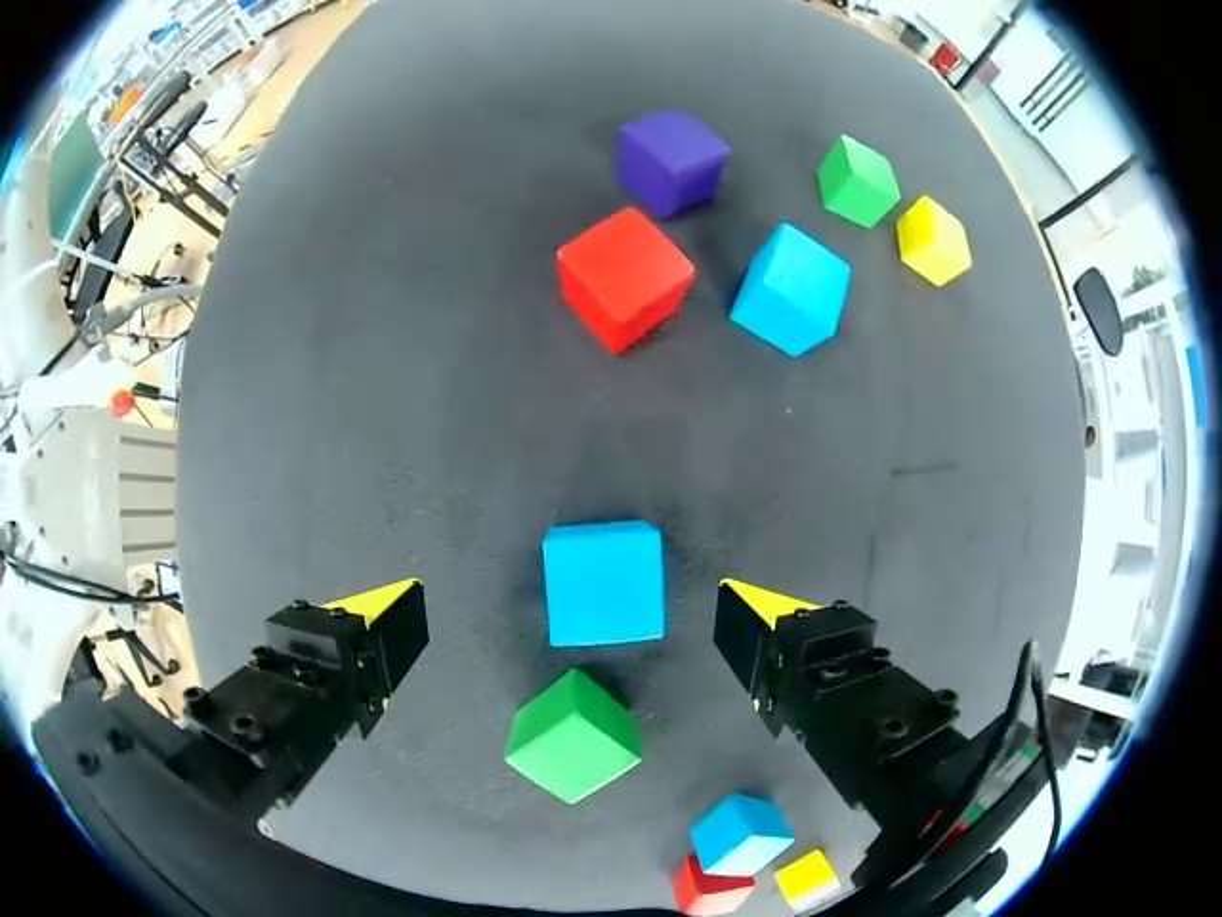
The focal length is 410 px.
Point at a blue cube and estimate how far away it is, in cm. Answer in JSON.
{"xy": [606, 583], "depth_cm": 9.7}
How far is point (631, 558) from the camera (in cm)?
9.8
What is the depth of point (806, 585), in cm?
12.7
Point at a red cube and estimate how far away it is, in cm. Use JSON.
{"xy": [625, 281], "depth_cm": 10.6}
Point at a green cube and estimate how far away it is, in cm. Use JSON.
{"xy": [569, 734], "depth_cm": 9.3}
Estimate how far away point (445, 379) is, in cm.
13.3
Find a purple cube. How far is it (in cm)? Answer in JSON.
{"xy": [673, 161], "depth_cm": 11.0}
